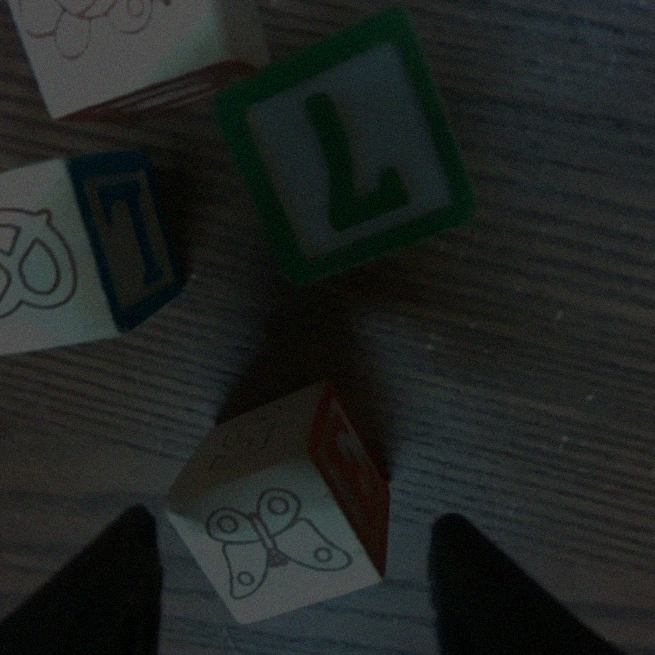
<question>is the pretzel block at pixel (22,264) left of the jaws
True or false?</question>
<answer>true</answer>
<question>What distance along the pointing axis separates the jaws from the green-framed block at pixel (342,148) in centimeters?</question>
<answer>1.1</answer>
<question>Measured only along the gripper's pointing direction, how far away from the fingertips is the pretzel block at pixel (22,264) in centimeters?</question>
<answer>1.7</answer>
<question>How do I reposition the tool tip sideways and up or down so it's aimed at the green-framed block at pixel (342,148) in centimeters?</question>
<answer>right by 0.5, up by 6.0</answer>
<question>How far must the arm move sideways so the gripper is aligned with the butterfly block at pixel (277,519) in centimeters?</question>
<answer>left by 0.5</answer>
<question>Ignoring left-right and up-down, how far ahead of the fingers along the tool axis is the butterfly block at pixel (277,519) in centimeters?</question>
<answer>0.6</answer>
